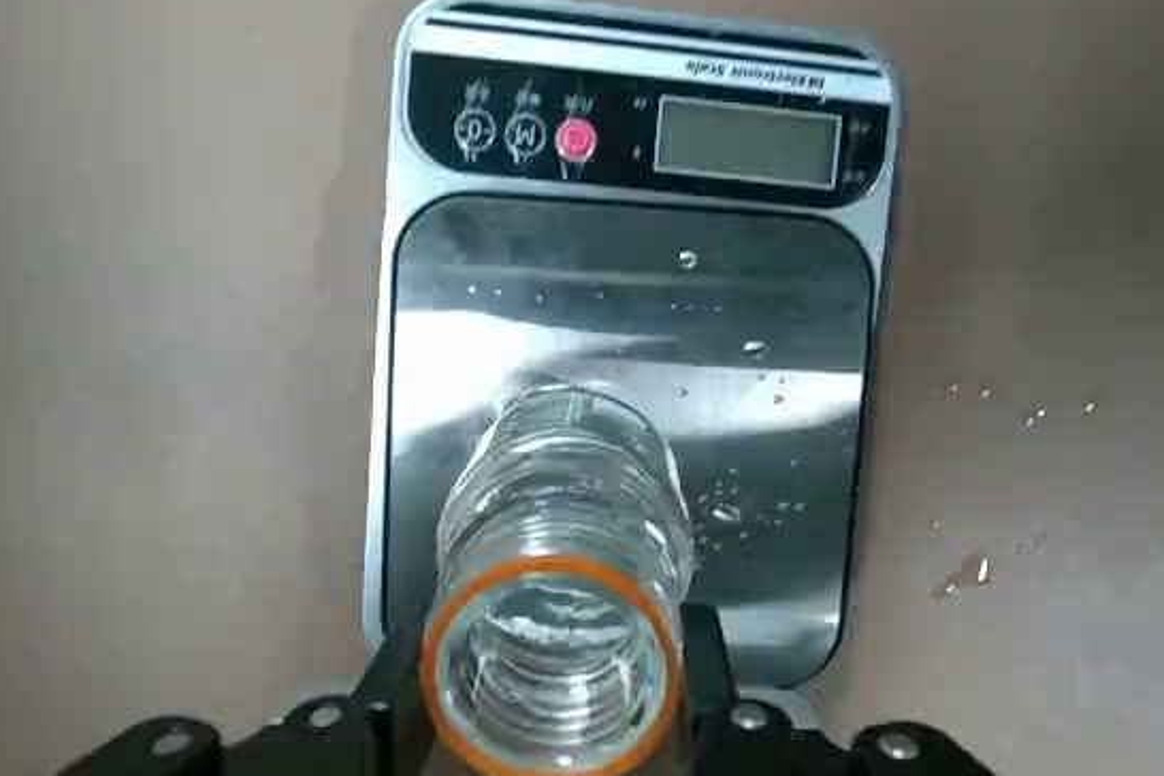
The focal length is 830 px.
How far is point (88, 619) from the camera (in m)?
0.261
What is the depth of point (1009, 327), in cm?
27.2
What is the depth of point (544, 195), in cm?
24.2
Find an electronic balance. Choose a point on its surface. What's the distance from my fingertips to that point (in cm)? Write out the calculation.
Where the fingertips would meet: at (563, 647), depth ≈ 15.6 cm
Electronic balance: at (638, 201), depth ≈ 24.3 cm
Ahead = object depth - fingertip depth = 24.3 - 15.6 = 8.7 cm
Right of the fingertips ≈ 1.7 cm
Down from the fingertips ≈ -10.3 cm
Total distance = sqrt(ahead^2 + right^2 + down^2) = sqrt(8.7^2 + 1.7^2 + (-10.3)^2) = 13.6 cm
